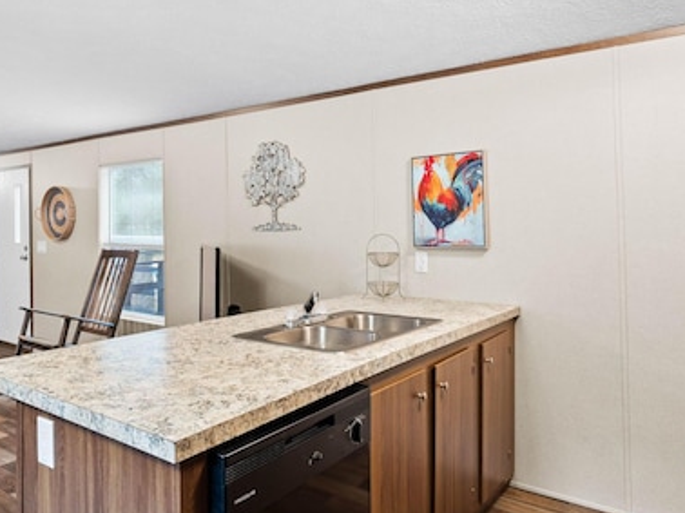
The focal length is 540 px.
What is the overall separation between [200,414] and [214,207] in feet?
10.1

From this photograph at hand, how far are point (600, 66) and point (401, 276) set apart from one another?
1.42 meters

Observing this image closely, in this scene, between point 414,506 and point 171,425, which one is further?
point 414,506

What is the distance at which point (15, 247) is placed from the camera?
5.45 metres

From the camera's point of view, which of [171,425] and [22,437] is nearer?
[171,425]

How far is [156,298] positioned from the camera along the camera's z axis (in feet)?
14.7

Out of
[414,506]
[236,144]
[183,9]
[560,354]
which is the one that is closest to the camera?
[414,506]

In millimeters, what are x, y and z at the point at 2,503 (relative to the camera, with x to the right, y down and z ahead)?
(-1575, 1142, 2355)

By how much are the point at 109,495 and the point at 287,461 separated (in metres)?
0.39

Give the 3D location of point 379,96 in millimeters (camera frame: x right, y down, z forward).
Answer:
(203, -956, 3282)

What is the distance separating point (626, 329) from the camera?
8.81ft

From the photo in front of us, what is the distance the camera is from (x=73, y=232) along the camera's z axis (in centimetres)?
498

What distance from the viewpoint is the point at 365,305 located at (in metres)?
2.86

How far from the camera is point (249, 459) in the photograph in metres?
1.12

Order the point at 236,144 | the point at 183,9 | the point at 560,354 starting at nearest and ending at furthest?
the point at 183,9 → the point at 560,354 → the point at 236,144

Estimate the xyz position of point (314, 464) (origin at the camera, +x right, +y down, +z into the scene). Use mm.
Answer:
(-76, 501, 1331)

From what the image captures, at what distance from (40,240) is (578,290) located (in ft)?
16.1

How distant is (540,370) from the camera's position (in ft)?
9.42

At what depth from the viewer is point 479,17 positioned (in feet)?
7.88

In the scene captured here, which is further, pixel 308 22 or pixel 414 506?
pixel 308 22

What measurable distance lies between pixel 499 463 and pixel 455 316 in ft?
2.54

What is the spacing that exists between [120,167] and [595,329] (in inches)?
153

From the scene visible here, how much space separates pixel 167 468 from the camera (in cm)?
102
